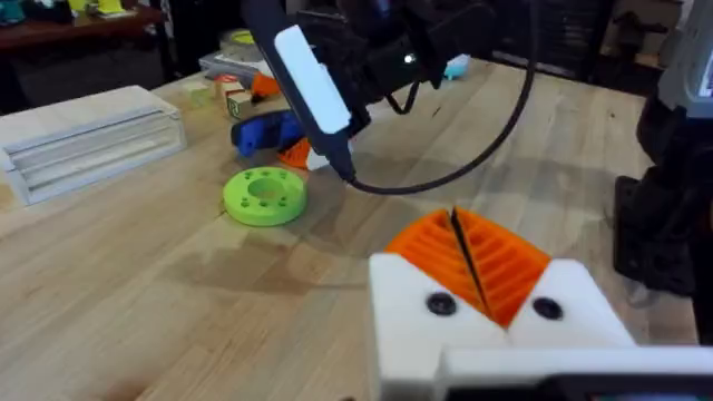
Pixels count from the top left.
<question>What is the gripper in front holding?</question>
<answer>The gripper in front isn't holding anything.</answer>
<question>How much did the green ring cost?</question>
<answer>Can't tell from the photo.</answer>
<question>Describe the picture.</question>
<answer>A gripper with orange ribbed fingertips is over a wooden table with a bright green ring, a white slatted object, a black robot arm and some clutter behind.</answer>
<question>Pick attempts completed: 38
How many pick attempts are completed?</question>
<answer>38 pick attempts are completed.</answer>
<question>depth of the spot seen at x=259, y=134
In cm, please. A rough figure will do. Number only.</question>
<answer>47</answer>
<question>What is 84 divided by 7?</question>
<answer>84 divided by 7 is 12.</answer>
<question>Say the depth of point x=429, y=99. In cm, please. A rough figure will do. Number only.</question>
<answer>72</answer>
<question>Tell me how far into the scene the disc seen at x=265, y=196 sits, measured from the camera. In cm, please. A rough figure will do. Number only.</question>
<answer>45</answer>
